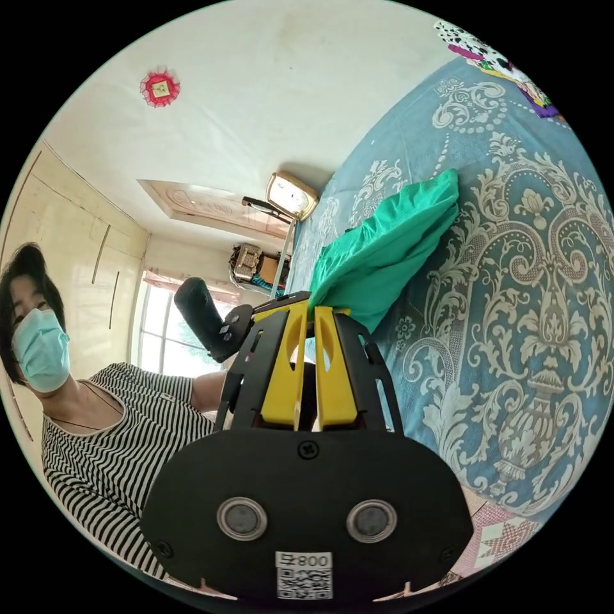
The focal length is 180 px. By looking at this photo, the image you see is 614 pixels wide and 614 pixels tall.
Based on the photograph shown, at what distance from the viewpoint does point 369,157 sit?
541 mm

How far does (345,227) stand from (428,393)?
639 millimetres

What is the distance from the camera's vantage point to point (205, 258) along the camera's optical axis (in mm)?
3318

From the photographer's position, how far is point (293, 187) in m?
1.093

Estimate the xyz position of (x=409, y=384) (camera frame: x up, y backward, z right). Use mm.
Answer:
(-116, -246, 161)

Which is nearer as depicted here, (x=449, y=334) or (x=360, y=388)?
(x=360, y=388)

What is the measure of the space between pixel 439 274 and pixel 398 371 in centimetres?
17.8

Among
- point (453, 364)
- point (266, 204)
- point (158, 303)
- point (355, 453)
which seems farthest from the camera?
point (158, 303)

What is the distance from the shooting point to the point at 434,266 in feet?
0.842

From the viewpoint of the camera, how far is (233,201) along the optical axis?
170.6cm

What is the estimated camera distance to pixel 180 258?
3.155 m

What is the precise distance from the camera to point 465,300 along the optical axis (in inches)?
7.64

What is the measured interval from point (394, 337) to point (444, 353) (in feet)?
0.356

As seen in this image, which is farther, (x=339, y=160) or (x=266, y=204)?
(x=266, y=204)

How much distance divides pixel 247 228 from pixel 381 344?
272.9cm

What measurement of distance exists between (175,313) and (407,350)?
4.517m

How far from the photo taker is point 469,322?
0.182 metres

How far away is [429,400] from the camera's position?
0.201m

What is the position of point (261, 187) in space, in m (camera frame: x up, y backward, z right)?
(1.043, -1.266, -0.396)

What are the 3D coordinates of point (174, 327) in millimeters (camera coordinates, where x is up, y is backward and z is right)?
(-368, -3477, -3144)

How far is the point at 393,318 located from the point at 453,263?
0.502 feet

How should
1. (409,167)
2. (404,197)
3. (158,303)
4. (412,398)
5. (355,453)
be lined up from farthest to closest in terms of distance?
(158,303), (409,167), (404,197), (412,398), (355,453)

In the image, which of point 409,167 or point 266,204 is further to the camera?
point 266,204
